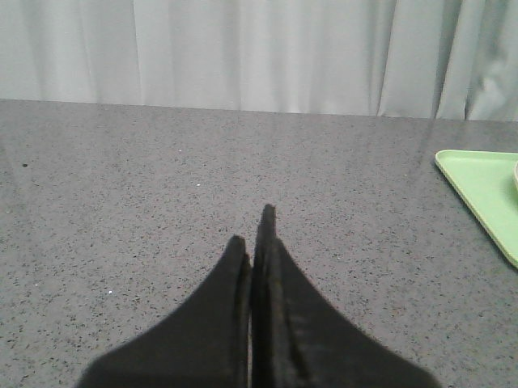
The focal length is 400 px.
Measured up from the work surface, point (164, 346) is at 20.7 cm.
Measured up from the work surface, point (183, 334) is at 20.5 cm.
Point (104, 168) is 0.0 cm above the work surface.
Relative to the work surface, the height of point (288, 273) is 19.5 cm.
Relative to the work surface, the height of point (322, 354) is 20.7 cm.
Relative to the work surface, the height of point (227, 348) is 20.8 cm.
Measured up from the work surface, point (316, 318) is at 20.1 cm.
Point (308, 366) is 20.8 cm above the work surface.
